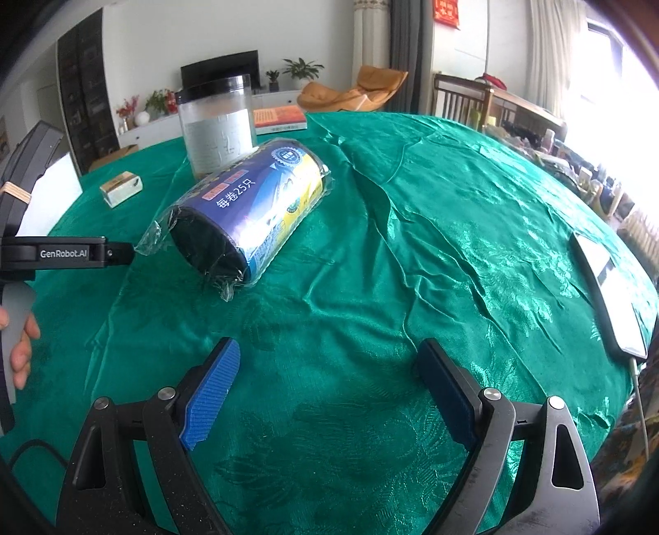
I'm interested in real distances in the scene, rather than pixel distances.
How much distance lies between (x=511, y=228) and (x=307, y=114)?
49.0cm

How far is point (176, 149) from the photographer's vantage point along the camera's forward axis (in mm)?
387

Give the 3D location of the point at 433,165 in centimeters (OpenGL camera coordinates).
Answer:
(13.7, 13.8, -28.6)

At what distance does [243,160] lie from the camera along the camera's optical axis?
139 mm

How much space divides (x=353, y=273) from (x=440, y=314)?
0.186 feet

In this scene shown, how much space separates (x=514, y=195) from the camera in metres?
0.24

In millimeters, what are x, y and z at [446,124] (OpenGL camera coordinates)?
(302, 376, -516)

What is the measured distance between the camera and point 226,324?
127 millimetres

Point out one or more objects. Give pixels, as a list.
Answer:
- clear jar [216,126]
- phone [610,288]

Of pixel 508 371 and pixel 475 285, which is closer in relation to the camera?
pixel 508 371

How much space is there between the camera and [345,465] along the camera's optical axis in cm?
7.9

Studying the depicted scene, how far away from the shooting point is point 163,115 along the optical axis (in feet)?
6.36

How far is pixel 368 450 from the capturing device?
0.08 meters

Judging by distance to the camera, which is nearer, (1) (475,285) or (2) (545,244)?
(1) (475,285)

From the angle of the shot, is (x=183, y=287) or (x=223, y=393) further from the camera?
(x=183, y=287)

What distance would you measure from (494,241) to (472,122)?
202.1 centimetres

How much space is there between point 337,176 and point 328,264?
0.13 m

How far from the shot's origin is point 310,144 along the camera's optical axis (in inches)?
12.82
